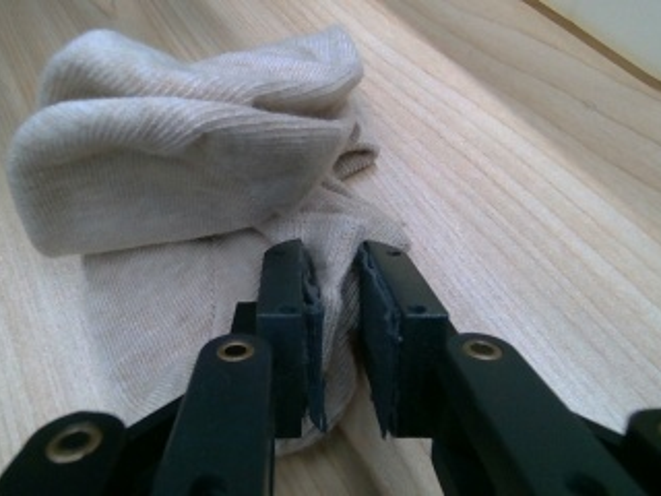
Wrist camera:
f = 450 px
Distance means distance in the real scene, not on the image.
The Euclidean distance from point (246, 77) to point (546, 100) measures 10.5 centimetres.
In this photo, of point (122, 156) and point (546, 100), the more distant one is point (546, 100).
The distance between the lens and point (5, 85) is 15.0 centimetres.
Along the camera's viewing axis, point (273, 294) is 7.4 centimetres out.
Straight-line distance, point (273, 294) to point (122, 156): 3.8 centimetres.
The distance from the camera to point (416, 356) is 7.2 centimetres.
